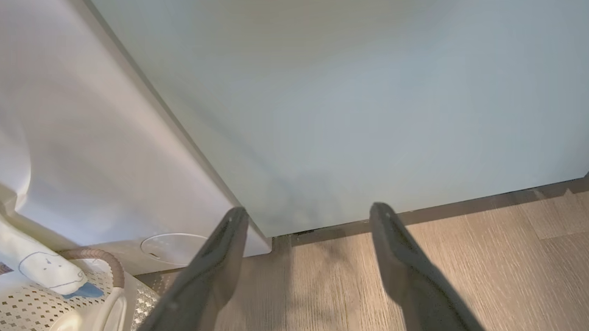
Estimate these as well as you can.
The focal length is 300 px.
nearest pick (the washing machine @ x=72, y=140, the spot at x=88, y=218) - the washing machine @ x=72, y=140
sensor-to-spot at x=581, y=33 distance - 197 mm
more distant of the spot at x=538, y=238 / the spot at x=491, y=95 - the spot at x=538, y=238
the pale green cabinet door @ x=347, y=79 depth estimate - 216 mm
